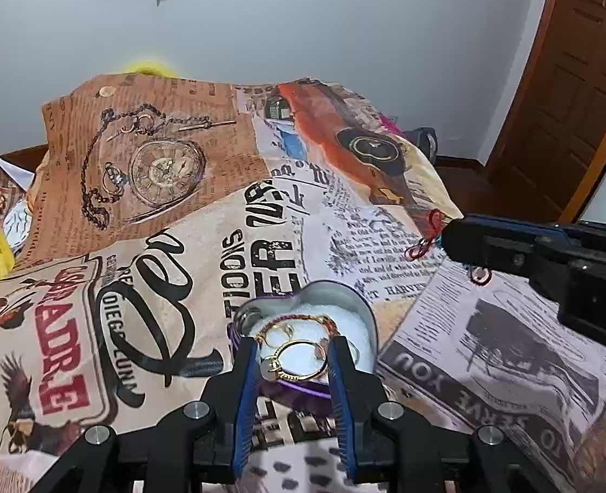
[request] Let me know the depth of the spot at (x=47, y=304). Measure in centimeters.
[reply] 21.2 centimeters
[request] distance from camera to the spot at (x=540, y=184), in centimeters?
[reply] 159.1 centimeters
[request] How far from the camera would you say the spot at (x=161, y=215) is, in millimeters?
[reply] 454 millimeters
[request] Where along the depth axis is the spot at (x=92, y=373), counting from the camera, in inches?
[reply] 7.6 inches
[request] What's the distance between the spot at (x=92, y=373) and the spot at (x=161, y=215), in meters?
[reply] 0.300 meters
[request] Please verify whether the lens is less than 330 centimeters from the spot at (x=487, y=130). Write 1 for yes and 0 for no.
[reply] 1
